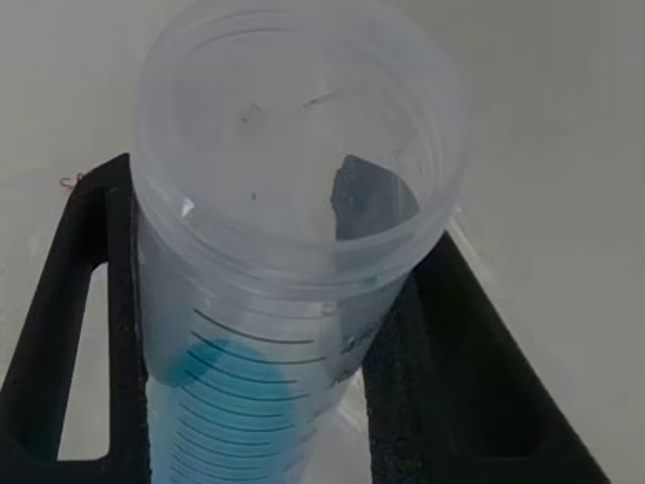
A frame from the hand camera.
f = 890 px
the spot at <13, 300> camera range: 8.8 inches
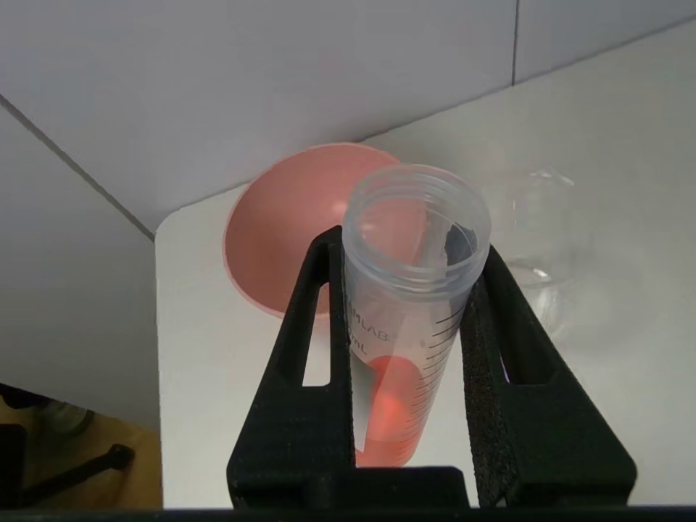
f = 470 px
the spot at <394, 389> camera range: 5.0 inches
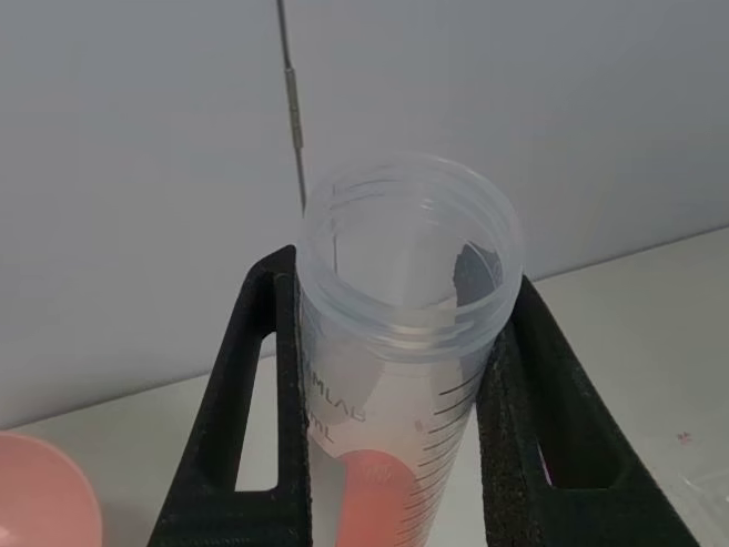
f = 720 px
the spot at <305, 4> camera range: 13.5 inches
